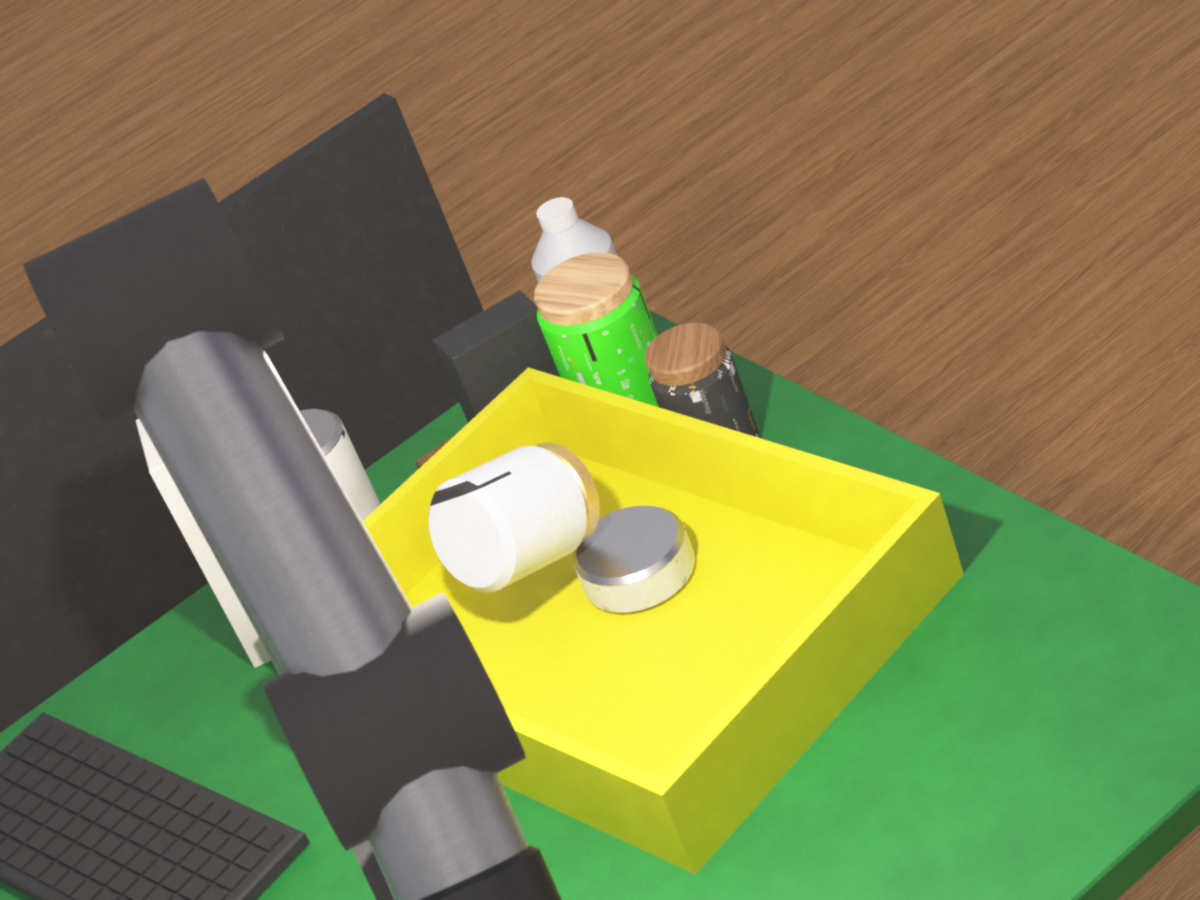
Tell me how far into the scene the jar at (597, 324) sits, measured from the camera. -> 195 cm
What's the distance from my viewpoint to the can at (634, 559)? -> 184 cm
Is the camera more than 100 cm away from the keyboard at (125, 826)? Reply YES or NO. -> YES
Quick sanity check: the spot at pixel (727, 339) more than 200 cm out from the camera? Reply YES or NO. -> YES
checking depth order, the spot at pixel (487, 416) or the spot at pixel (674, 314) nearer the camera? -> the spot at pixel (487, 416)
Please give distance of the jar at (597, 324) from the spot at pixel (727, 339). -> 154 cm
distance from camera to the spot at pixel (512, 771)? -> 173 cm
